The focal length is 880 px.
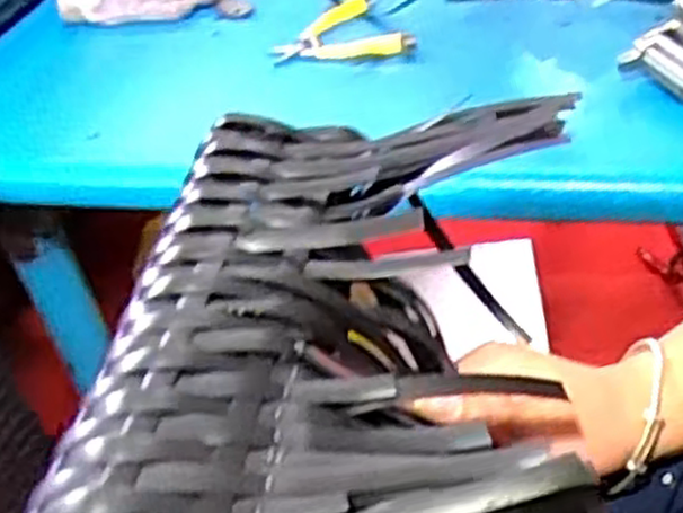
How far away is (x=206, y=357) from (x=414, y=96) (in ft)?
2.06

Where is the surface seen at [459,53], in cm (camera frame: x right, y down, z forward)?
(11.4, -19.5, 84.0)

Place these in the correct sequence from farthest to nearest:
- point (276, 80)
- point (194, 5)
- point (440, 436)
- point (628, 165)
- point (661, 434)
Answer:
1. point (194, 5)
2. point (276, 80)
3. point (628, 165)
4. point (661, 434)
5. point (440, 436)

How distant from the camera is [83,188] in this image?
0.78m

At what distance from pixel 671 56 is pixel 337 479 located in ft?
1.77

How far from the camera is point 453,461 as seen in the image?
10.70 inches

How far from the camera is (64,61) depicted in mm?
945

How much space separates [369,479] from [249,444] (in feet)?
0.13

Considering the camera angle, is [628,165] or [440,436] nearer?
[440,436]

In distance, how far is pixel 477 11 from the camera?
87.7 cm

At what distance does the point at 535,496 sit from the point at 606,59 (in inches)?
24.19

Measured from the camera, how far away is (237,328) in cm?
30.3

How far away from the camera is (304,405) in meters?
0.29

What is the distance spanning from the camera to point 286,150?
390 millimetres

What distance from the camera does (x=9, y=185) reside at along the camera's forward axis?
795 mm

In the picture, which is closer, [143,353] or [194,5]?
[143,353]

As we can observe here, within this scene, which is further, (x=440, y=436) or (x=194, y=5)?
(x=194, y=5)

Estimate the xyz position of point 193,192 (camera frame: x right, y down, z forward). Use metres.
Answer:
(-0.059, -0.026, 0.365)

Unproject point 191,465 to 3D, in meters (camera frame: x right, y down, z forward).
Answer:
(-0.044, 0.062, 0.264)

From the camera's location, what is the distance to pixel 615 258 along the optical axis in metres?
1.29

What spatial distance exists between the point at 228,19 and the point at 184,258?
2.273 feet

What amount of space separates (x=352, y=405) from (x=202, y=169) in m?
0.14

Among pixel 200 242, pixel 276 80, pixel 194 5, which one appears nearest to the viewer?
pixel 200 242
